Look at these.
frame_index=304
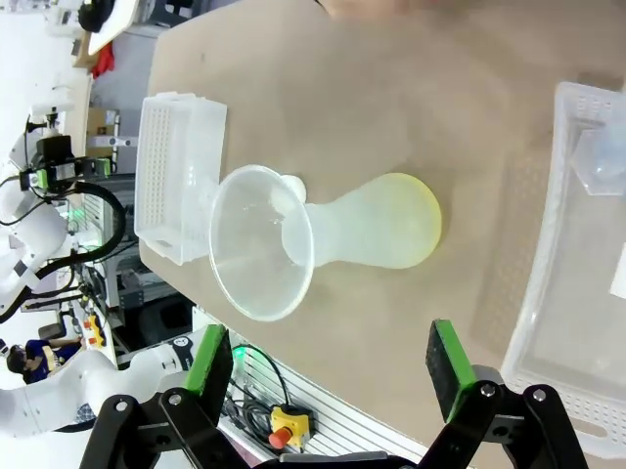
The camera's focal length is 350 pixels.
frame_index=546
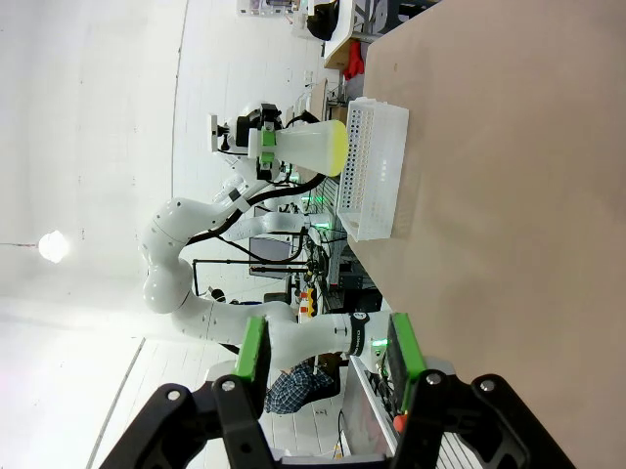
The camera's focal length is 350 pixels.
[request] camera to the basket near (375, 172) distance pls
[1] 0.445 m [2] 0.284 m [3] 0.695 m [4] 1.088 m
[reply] 3
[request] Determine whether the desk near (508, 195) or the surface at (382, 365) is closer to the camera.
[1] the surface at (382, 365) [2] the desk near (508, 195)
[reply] 2
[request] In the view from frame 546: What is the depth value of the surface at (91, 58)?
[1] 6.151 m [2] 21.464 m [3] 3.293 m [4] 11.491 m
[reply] 3
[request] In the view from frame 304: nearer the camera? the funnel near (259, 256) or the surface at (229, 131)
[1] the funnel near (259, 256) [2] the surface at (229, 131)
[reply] 1
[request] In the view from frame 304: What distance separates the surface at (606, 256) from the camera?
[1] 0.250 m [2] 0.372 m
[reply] 1
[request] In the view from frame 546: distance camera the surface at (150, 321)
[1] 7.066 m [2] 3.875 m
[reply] 2
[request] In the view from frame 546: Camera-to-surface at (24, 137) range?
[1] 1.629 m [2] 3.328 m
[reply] 2
